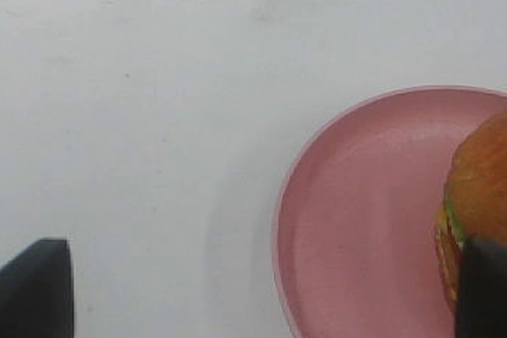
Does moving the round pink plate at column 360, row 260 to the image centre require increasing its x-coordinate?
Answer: no
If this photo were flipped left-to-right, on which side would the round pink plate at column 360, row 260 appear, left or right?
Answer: left
